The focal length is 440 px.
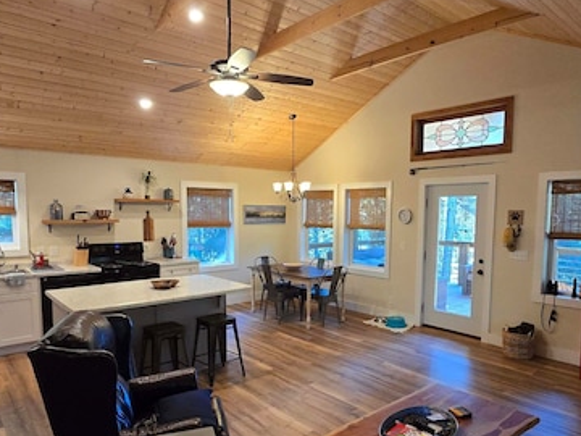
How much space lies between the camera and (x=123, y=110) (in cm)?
539

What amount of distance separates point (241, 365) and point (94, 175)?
3531mm

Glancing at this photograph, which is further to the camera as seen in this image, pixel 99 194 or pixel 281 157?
pixel 281 157

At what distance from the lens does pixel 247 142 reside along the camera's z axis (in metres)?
6.86

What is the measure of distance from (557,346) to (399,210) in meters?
2.68

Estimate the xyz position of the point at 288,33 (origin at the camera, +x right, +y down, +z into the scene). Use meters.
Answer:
(-0.01, -1.88, 4.69)

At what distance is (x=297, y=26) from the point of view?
15.1 ft

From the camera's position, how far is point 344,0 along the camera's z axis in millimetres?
4113

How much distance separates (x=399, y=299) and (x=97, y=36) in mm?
4938

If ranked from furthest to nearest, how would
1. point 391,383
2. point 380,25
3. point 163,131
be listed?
point 163,131 → point 380,25 → point 391,383

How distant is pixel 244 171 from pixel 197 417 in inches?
221

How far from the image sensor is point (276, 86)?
223 inches

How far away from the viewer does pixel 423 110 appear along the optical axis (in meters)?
6.05

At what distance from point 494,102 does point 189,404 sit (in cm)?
477

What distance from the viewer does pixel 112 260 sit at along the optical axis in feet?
20.3

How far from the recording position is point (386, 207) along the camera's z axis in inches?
258

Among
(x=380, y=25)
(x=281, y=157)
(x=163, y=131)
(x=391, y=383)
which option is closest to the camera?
(x=391, y=383)

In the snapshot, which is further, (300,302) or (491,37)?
(300,302)

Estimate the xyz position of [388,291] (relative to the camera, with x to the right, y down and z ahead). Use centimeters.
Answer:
(151, 114, 654)

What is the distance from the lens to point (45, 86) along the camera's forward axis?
4725mm

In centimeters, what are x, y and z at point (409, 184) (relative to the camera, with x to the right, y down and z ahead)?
(172, -45, 626)

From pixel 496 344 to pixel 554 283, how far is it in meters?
1.03

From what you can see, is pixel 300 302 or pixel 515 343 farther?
pixel 300 302
